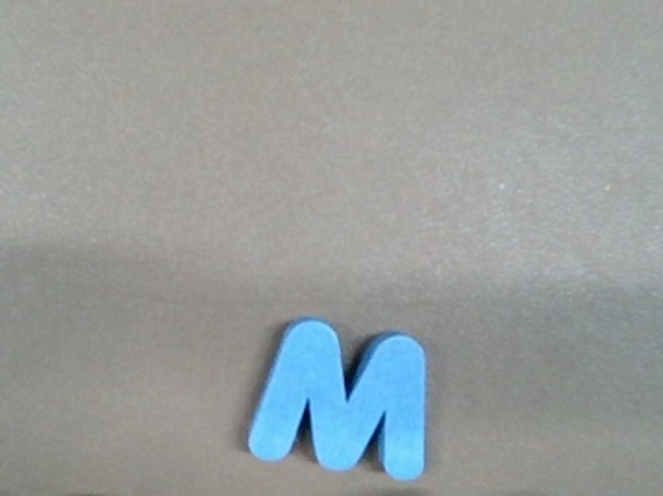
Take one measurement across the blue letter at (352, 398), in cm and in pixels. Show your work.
True size ≈ 3.4 cm
Edge pixels: (267, 386), (423, 409)
Size in pixels = √((423 - 267)² + (409 - 386)²) = 158 px
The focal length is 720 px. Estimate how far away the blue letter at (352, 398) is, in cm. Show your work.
Depth = focal length · true size / size in pixels = 720 · 3.4 / 158 = 15.5 cm
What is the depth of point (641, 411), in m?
0.168
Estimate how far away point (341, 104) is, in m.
0.158
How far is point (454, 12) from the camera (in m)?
0.160
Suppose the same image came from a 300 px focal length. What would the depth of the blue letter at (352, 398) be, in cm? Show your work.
Depth = focal length · true size / size in pixels = 300 · 3.4 / 158 = 6.5 cm
